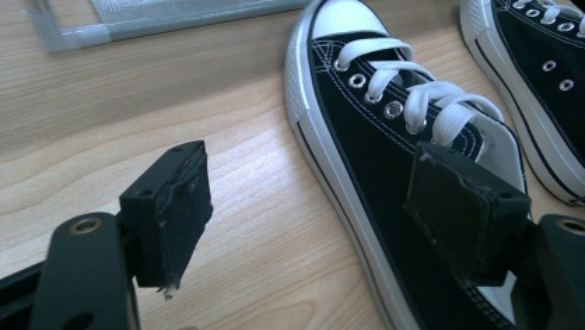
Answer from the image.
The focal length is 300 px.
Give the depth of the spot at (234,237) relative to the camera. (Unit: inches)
6.4 inches
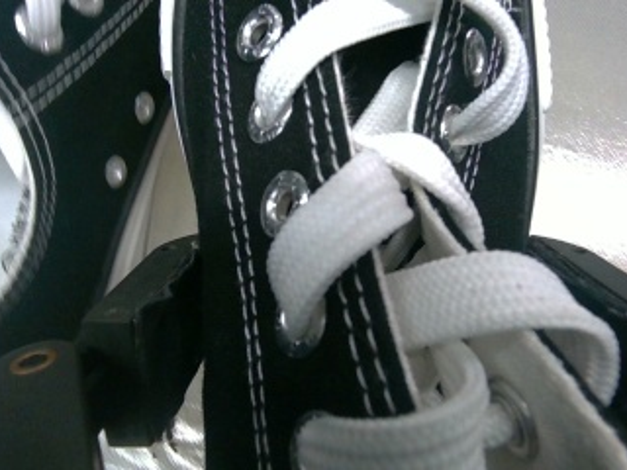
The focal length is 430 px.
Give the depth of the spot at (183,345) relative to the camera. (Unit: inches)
3.1 inches
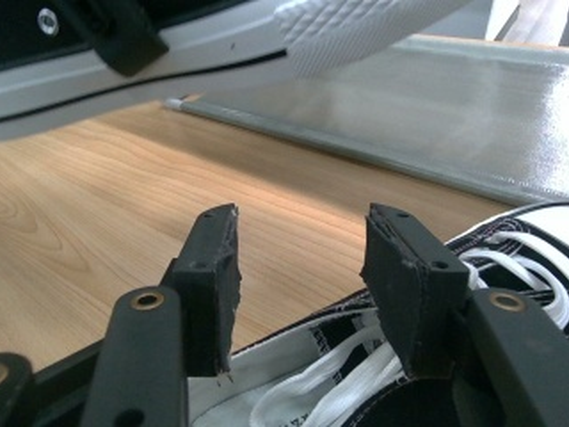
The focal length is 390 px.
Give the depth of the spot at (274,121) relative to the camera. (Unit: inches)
15.2 inches
